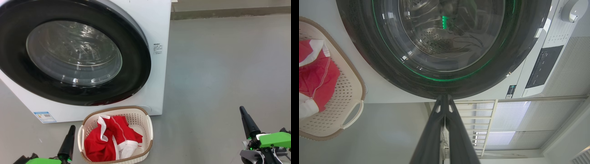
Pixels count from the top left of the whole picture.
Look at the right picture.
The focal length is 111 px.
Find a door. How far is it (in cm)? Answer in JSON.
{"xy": [444, 89], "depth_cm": 38.5}
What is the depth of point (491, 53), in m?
0.326
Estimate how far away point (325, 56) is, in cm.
32.6
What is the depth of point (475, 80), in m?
0.360
